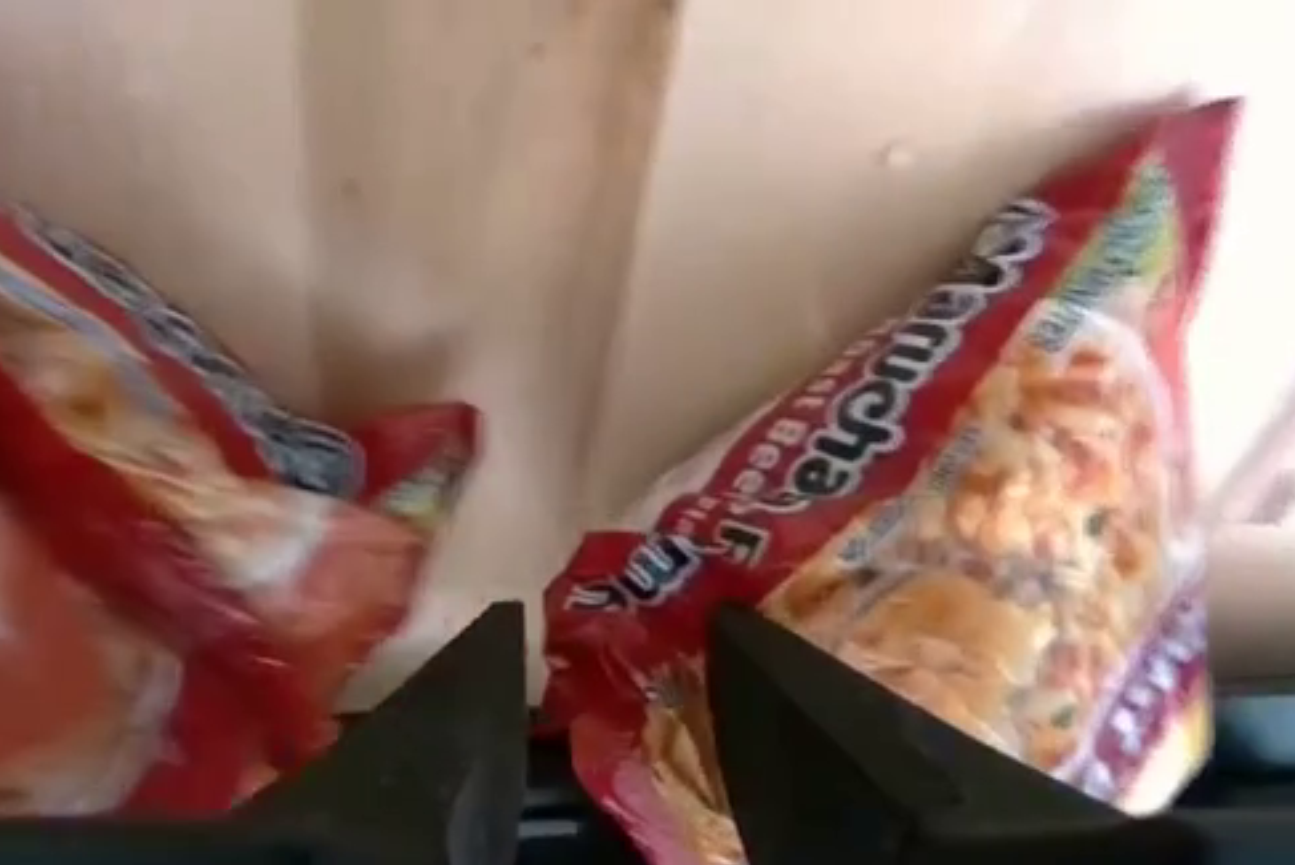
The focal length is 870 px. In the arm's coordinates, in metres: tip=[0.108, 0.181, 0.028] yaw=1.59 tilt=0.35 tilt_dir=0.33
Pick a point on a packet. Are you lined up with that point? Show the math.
Packet: at (937, 509)
Where the gripper would land: (633, 629)
Gap right in the image ≈ 0.039 m
Gap up in the image ≈ 0.011 m
Image right, in the arm's axes = (cos(yaw), sin(yaw)) = (cos(1.59), sin(1.59)) = (-0.019, 1.000)
Image up, in the arm's axes = (-sin(yaw), cos(yaw)) = (-1.000, -0.019)
Move = gap right * image right + gap up * image up = 0.039 * (-0.019, 1.000) + 0.011 * (-1.000, -0.019) = (-0.012, 0.039) m
Goal = tip + move = (0.108, 0.181) + (-0.012, 0.039) = (0.096, 0.220) m
Distance to move = sqrt((-0.012)^2 + 0.039^2) = 0.041 m
Lined up (within 0.02 m)? 0.041 >= 0.02, so no
